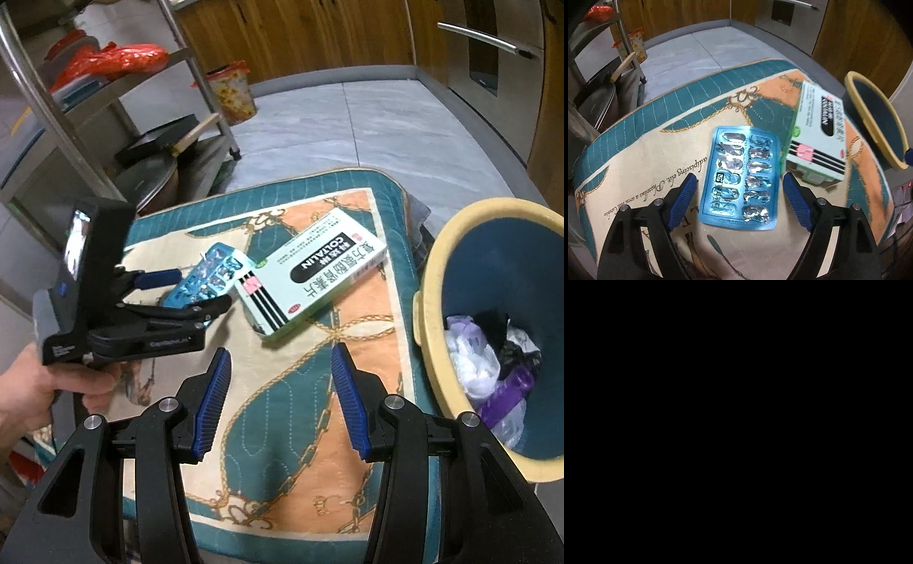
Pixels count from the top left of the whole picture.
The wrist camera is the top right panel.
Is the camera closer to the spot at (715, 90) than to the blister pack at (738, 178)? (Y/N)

N

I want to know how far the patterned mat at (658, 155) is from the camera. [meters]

~0.125 m

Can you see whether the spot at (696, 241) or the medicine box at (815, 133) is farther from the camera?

the medicine box at (815, 133)

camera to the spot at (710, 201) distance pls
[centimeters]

~10.3 cm

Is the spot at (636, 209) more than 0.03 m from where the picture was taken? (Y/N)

Y

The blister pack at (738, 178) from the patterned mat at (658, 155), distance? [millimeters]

~90 mm

